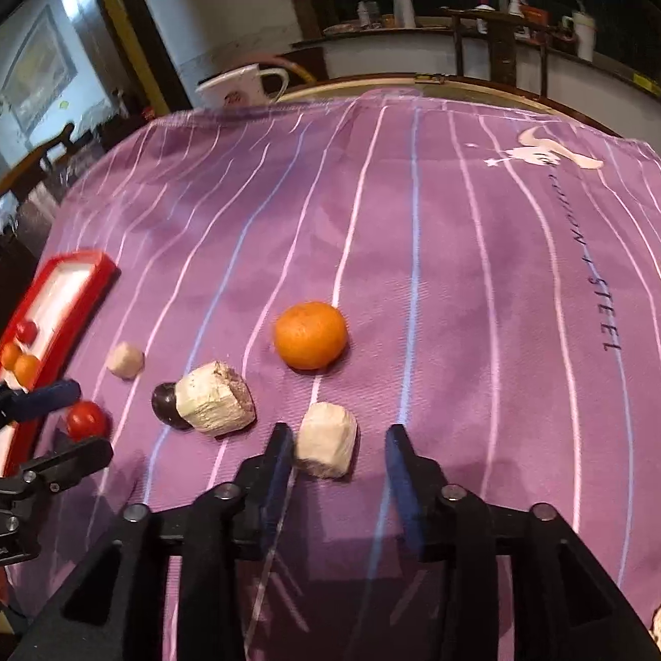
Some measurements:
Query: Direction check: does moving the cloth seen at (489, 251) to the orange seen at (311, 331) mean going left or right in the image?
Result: left
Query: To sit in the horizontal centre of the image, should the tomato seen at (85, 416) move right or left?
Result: right
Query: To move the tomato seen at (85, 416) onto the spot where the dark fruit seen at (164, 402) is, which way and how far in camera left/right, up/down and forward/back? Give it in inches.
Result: right by 2.8, then up by 0.6, then back by 0.3
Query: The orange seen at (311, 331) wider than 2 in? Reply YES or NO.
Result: NO
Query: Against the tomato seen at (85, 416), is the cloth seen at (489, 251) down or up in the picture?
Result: up
